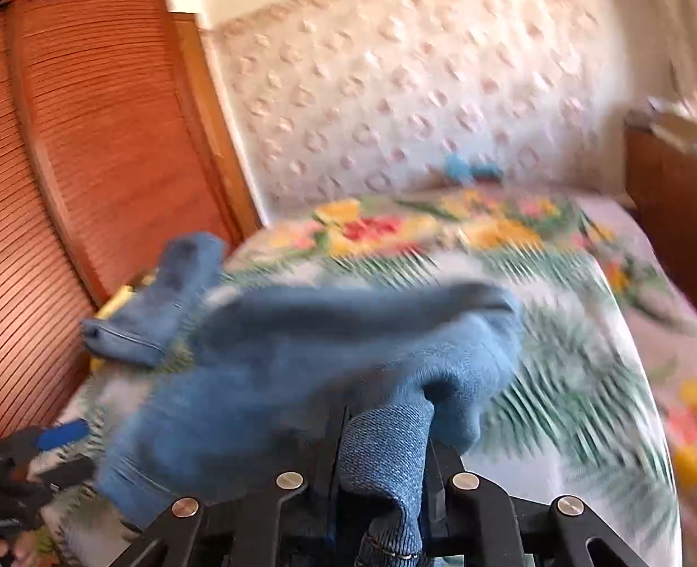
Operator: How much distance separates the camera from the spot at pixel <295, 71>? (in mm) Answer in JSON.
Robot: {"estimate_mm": 1765}
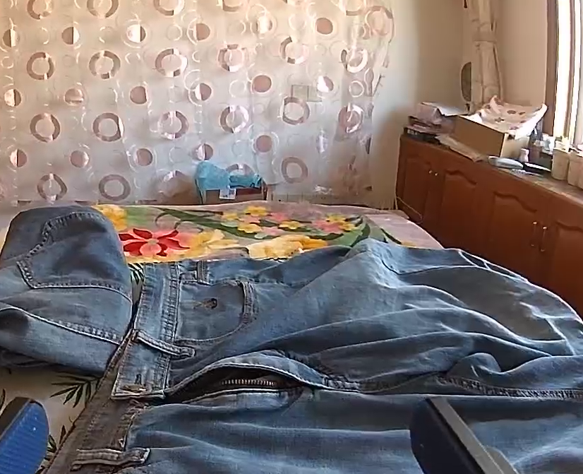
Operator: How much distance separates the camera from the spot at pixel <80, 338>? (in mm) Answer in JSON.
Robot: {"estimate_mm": 310}
